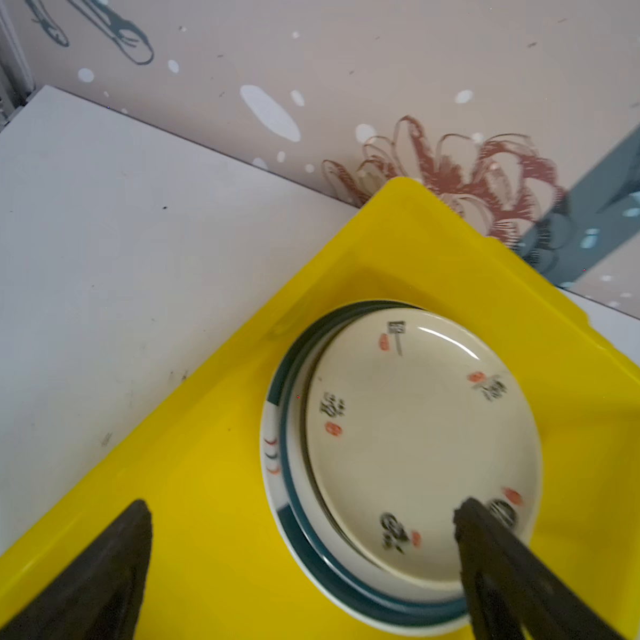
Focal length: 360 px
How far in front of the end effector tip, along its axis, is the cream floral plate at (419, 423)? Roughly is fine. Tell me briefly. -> The axial distance from the jaws to the cream floral plate at (419, 423) is 5 in.
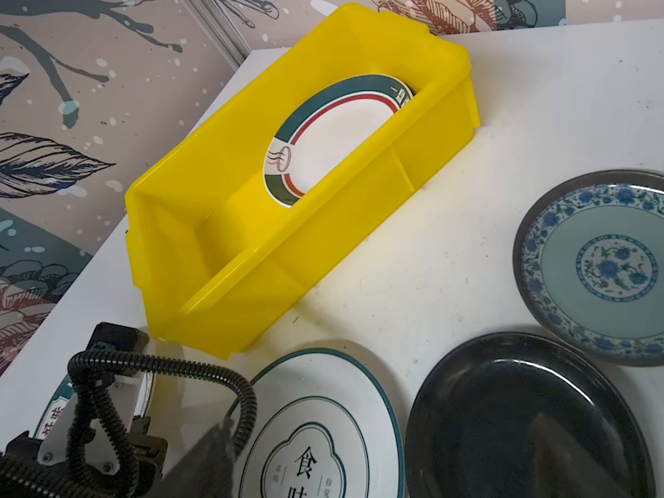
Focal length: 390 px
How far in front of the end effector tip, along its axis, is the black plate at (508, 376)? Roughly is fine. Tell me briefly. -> The axial distance from the jaws to the black plate at (508, 376) is 6 in.
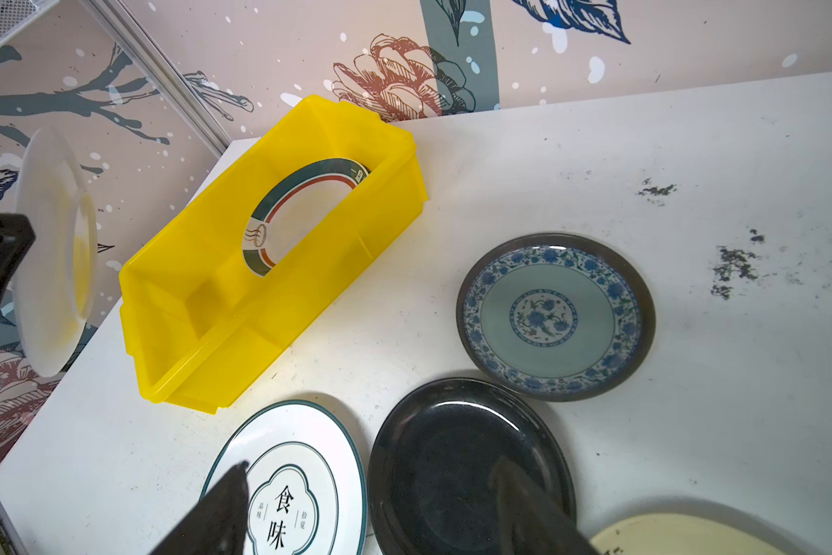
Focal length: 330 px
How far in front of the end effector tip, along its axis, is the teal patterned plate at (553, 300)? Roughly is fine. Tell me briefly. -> The axial distance from the jaws to the teal patterned plate at (553, 300) is 8 in.
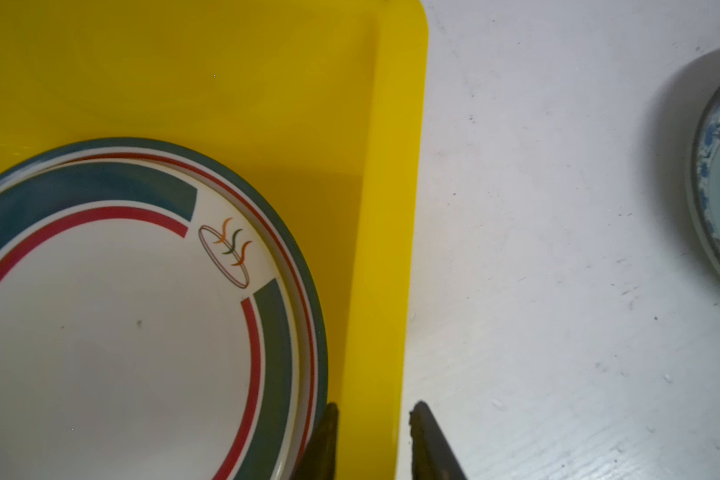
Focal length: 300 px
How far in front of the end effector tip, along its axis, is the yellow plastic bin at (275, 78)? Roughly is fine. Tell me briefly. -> The axial distance from the jaws to the yellow plastic bin at (275, 78) is 3 in.
